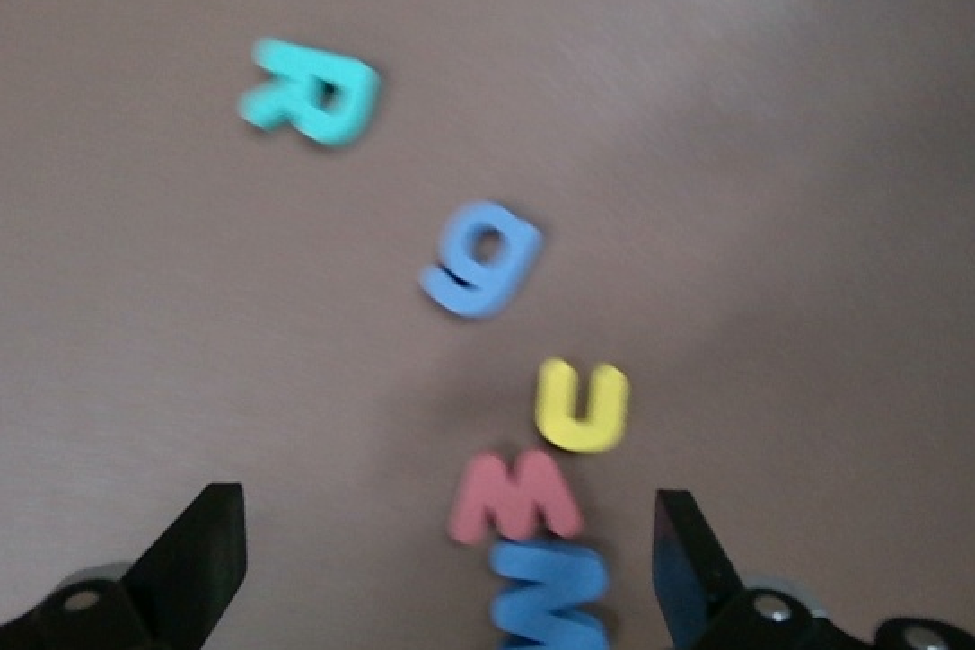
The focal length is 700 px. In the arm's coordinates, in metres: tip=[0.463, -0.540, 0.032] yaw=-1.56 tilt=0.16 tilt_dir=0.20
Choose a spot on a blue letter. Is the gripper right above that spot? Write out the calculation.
Blue letter: at (562, 640)
Spot straight below the gripper: (461, 489)
Error right in the picture ≈ 0.028 m
Error up in the picture ≈ -0.041 m
Picture right, in the arm's axes = (cos(yaw), sin(yaw)) = (cos(-1.56), sin(-1.56)) = (0.011, -1.000)
Picture up, in the arm's axes = (-sin(yaw), cos(yaw)) = (1.000, 0.011)
Move = error right × picture right + error up × picture up = 0.028 × (0.011, -1.000) + (-0.041) × (1.000, 0.011) = (-0.041, -0.028) m
Target = tip + move = (0.463, -0.540) + (-0.041, -0.028) = (0.422, -0.568) m
Distance to move = √((-0.041)² + (-0.028)²) = 0.050 m
Lined up (within 0.02 m)? 0.050 ≥ 0.02, so no
